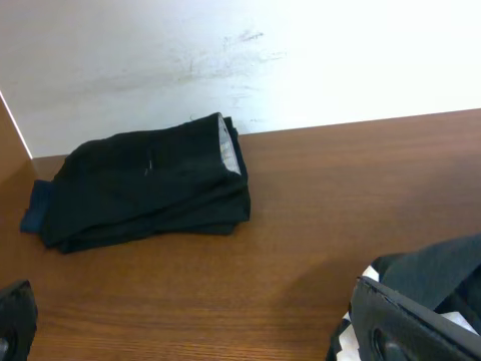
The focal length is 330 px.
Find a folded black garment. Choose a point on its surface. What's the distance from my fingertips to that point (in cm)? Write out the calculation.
Where the fingertips would meet: at (192, 296), depth ≈ 9.5 cm
Folded black garment: at (145, 181), depth ≈ 40.7 cm
Ahead = object depth - fingertip depth = 40.7 - 9.5 = 31.2 cm
Right of the fingertips ≈ -6.1 cm
Down from the fingertips ≈ -3.4 cm
Straight-line distance = √(ahead² + right² + down²) = √(31.2² + (-6.1)² + (-3.4)²) = 32.0 cm
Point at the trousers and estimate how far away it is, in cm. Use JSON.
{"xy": [460, 271], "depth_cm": 20.9}
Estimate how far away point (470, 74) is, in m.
0.51
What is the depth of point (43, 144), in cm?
74.4
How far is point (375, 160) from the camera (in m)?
0.46
